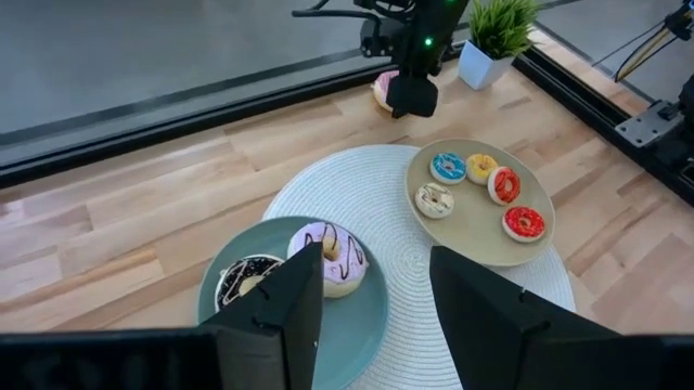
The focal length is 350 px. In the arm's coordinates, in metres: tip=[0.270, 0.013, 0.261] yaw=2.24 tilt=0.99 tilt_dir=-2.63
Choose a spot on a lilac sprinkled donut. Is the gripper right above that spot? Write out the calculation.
Lilac sprinkled donut: pixel (331, 255)
Going straight down, the gripper lands at: (294, 383)
Offset right in the picture ≈ 0.021 m
Offset up in the picture ≈ 0.107 m
Picture right, in the arm's axes = (cos(yaw), sin(yaw)) = (cos(2.24), sin(2.24)) = (-0.620, 0.784)
Picture up, in the arm's axes = (-sin(yaw), cos(yaw)) = (-0.784, -0.620)
Move = offset right × picture right + offset up × picture up = 0.021 × (-0.620, 0.784) + 0.107 × (-0.784, -0.620) = (-0.097, -0.050) m
New position = tip + move = (0.270, 0.013) + (-0.097, -0.050) = (0.173, -0.037) m
Distance to move = √((-0.097)² + (-0.050)²) = 0.109 m
Lined up (within 0.02 m)? 0.109 ≥ 0.02, so no
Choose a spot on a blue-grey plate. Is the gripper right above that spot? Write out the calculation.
Blue-grey plate: pixel (369, 325)
Going straight down, the gripper lands at: (294, 383)
Offset right in the picture ≈ 0.069 m
Offset up in the picture ≈ 0.054 m
Picture right, in the arm's axes = (cos(yaw), sin(yaw)) = (cos(2.24), sin(2.24)) = (-0.620, 0.784)
Picture up, in the arm's axes = (-sin(yaw), cos(yaw)) = (-0.784, -0.620)
Move = offset right × picture right + offset up × picture up = 0.069 × (-0.620, 0.784) + 0.054 × (-0.784, -0.620) = (-0.085, 0.021) m
New position = tip + move = (0.270, 0.013) + (-0.085, 0.021) = (0.185, 0.034) m
Distance to move = √((-0.085)² + 0.021²) = 0.088 m
Lined up (within 0.02 m)? 0.088 ≥ 0.02, so no
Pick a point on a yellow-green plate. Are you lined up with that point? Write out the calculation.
Yellow-green plate: pixel (477, 244)
Going straight down, the gripper lands at: (294, 383)
Offset right in the picture ≈ 0.205 m
Offset up in the picture ≈ 0.156 m
Picture right, in the arm's axes = (cos(yaw), sin(yaw)) = (cos(2.24), sin(2.24)) = (-0.620, 0.784)
Picture up, in the arm's axes = (-sin(yaw), cos(yaw)) = (-0.784, -0.620)
Move = offset right × picture right + offset up × picture up = 0.205 × (-0.620, 0.784) + 0.156 × (-0.784, -0.620) = (-0.249, 0.064) m
New position = tip + move = (0.270, 0.013) + (-0.249, 0.064) = (0.021, 0.077) m
Distance to move = √((-0.249)² + 0.064²) = 0.257 m
Lined up (within 0.02 m)? 0.257 ≥ 0.02, so no
